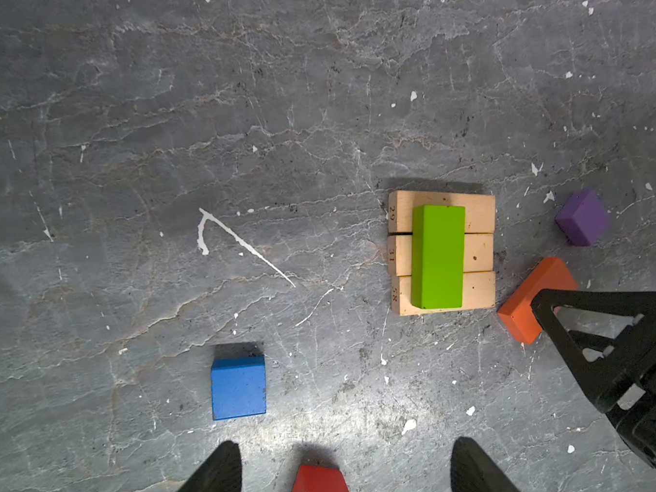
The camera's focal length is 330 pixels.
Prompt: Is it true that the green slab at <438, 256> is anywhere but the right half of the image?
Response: no

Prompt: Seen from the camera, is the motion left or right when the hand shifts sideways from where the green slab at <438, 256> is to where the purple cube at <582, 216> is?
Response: right

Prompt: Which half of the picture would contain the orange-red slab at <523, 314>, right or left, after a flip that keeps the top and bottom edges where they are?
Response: left

